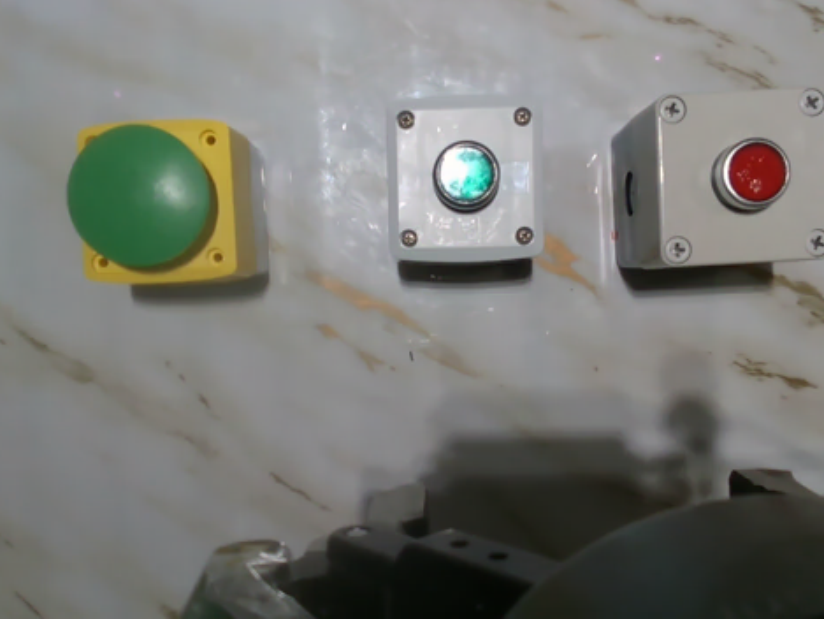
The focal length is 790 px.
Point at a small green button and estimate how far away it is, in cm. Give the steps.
Location: (139, 189)
Edges: (85, 150), (194, 244)
Apparent size = sqrt((194 - 85)^2 + (244 - 150)^2) = 144 px
Real size ≈ 6.1 cm
Distance from the camera = focal length * real size / apparent size = 790 * 6.1 / 144 = 33.5 cm
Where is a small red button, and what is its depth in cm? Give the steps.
Location: (758, 164)
Edges: (728, 172), (786, 172)
Apparent size = 786 - 728 = 58 px
Real size ≈ 2.4 cm
Distance from the camera = focal length * real size / apparent size = 790 * 2.4 / 58 = 32.7 cm
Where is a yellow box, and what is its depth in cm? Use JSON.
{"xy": [222, 257], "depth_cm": 36.5}
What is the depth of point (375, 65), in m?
0.426
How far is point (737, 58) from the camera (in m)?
0.425
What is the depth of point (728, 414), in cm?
43.0
